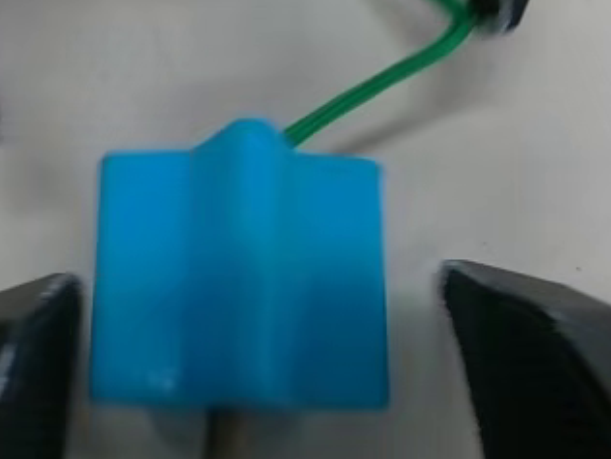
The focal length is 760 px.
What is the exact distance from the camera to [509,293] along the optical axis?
0.090 metres

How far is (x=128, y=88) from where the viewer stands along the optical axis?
0.365 ft

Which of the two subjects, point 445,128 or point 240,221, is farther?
point 445,128

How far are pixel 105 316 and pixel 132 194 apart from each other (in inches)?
0.61

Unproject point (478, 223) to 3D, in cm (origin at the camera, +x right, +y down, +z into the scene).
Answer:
(2.4, -0.1, 11.0)

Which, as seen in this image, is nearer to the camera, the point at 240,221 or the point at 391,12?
the point at 240,221

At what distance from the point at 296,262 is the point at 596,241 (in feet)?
0.153

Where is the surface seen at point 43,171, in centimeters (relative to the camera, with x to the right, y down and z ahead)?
(-3.8, -0.8, 10.5)

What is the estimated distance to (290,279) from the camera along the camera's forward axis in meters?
0.089

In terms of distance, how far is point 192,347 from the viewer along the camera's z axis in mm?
85

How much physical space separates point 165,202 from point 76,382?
26mm

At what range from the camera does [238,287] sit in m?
0.084

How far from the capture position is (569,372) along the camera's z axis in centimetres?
7.5

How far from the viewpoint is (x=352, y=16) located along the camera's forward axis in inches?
4.70

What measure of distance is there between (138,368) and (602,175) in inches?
2.84

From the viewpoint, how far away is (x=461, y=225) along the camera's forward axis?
0.360ft

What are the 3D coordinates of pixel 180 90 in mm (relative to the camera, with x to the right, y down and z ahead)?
(-19, -21, 112)

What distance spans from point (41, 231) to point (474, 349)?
59 millimetres

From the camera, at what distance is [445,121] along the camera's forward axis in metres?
0.115

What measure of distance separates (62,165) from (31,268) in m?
0.016
